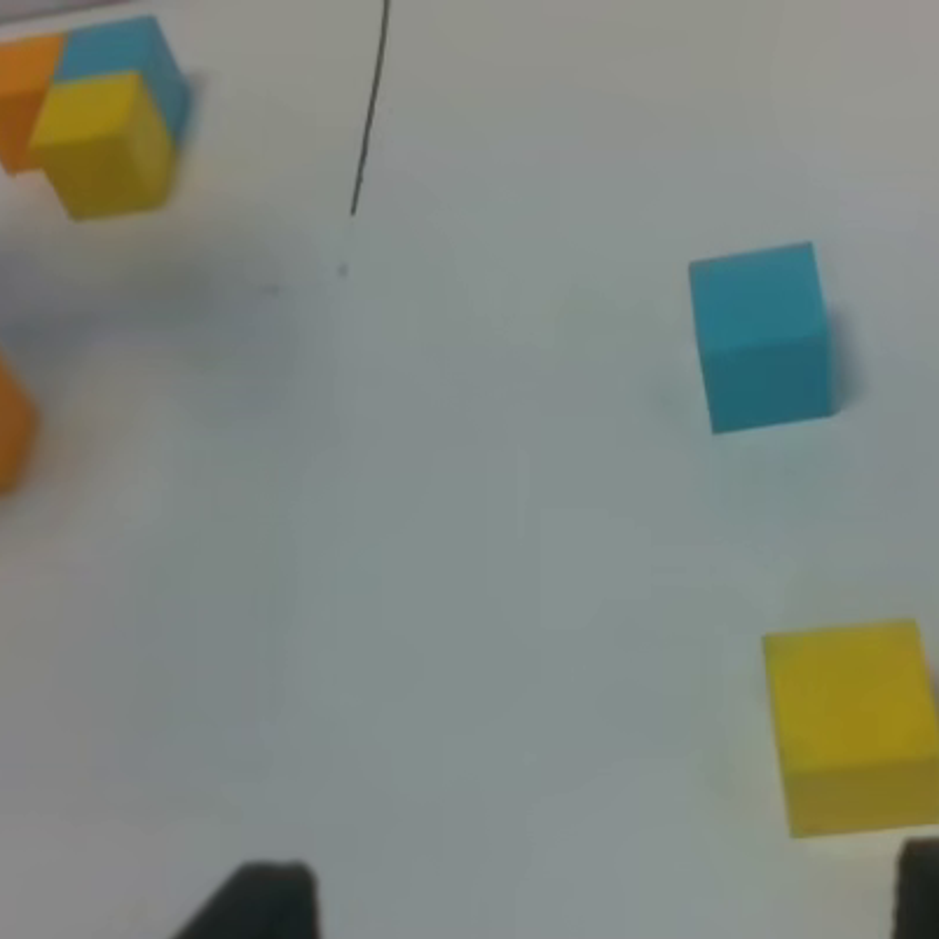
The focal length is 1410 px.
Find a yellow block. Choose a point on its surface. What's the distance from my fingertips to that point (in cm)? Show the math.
Where the fingertips would meet: pixel (591, 933), depth ~ 12.0 cm
Yellow block: pixel (851, 729), depth ~ 35.4 cm
Forward = object depth - fingertip depth = 35.4 - 12.0 = 23.4 cm
Right of the fingertips ~ 7.4 cm
Down from the fingertips ~ 0.9 cm
Total distance = sqrt(forward**2 + right**2 + down**2) = sqrt(23.4**2 + 7.4**2 + 0.9**2) = 24.6 cm
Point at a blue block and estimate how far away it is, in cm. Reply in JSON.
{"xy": [764, 336], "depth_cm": 43.1}
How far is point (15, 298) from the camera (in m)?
0.576
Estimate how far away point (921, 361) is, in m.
0.460
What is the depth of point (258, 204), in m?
0.579
